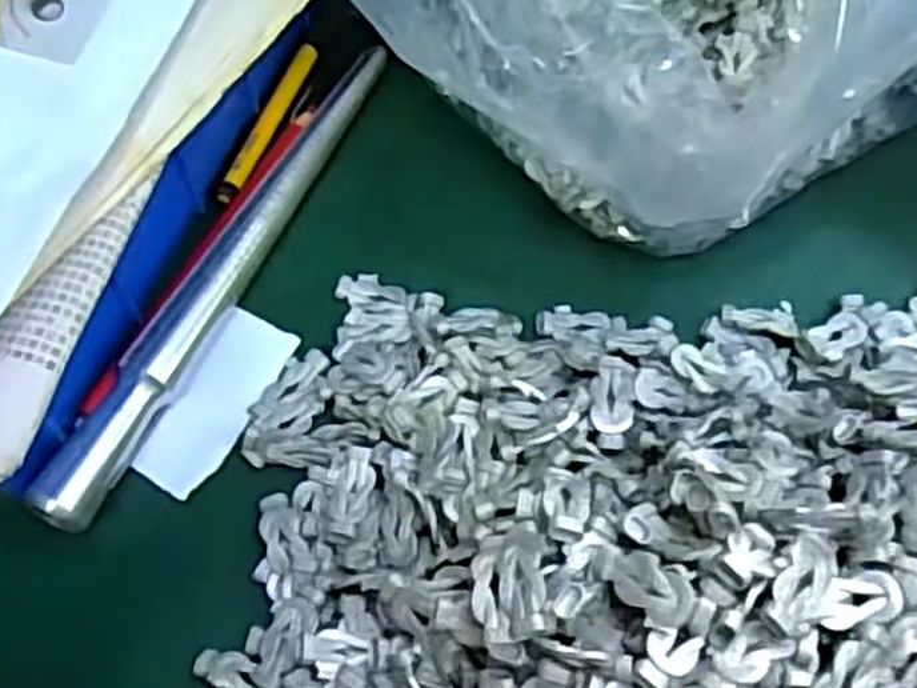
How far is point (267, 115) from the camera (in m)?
0.415
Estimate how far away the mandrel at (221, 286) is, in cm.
38.9
